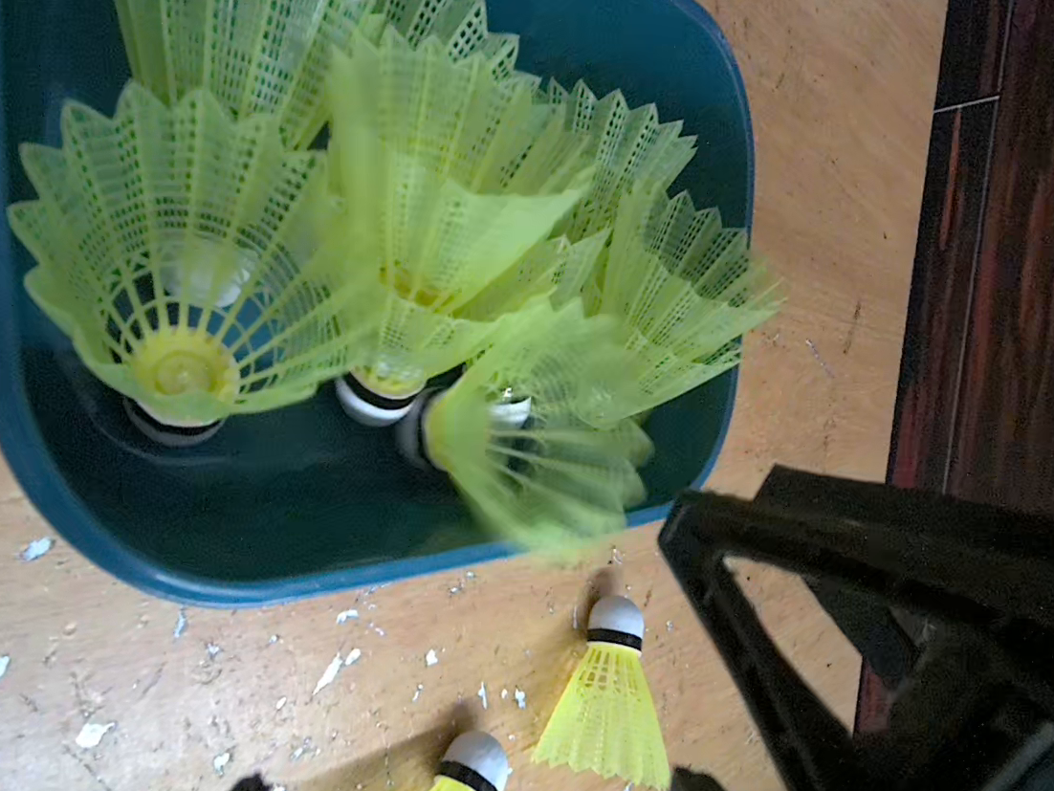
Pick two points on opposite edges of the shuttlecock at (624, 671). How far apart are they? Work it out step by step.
Actual size ≈ 7.4 cm
Endpoints: (600, 775), (639, 609)
Size in pixels = √((639 − 600)² + (775 − 609)²) = 171 px
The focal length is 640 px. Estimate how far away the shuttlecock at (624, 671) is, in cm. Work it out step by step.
Distance = focal length × actual size ÷ size in pixels = 640 × 7.4 ÷ 171 = 27.7 cm
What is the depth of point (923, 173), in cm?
57.5
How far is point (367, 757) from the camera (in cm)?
24.7
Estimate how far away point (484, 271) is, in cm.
15.7
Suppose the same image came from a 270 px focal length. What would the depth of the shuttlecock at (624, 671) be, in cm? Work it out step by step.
Distance = focal length × actual size ÷ size in pixels = 270 × 7.4 ÷ 171 = 11.7 cm
